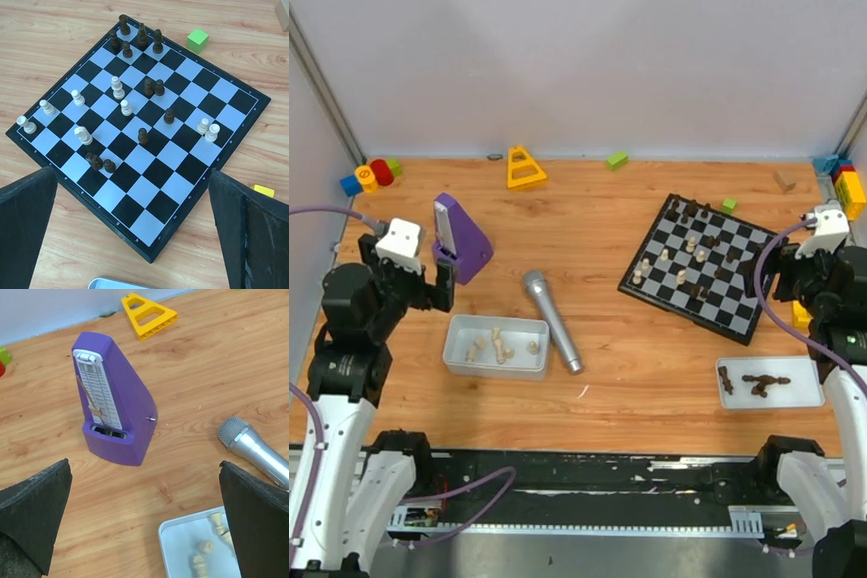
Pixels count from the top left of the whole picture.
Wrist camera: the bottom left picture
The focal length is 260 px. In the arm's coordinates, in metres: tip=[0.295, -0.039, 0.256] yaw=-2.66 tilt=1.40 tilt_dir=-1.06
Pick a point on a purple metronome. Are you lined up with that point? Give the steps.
Purple metronome: at (113, 400)
Spot straight below the gripper: (170, 533)
Offset right in the picture ~ -0.056 m
Offset up in the picture ~ 0.131 m
Picture right, in the arm's axes = (cos(yaw), sin(yaw)) = (cos(-2.66), sin(-2.66)) = (-0.886, -0.463)
Picture up, in the arm's axes = (-sin(yaw), cos(yaw)) = (0.463, -0.886)
Move = offset right * picture right + offset up * picture up = -0.056 * (-0.886, -0.463) + 0.131 * (0.463, -0.886) = (0.110, -0.090) m
New position = tip + move = (0.295, -0.039) + (0.110, -0.090) = (0.405, -0.129) m
Distance to move = sqrt(0.110**2 + (-0.090)**2) = 0.142 m
Lined up (within 0.02 m)? 0.142 >= 0.02, so no
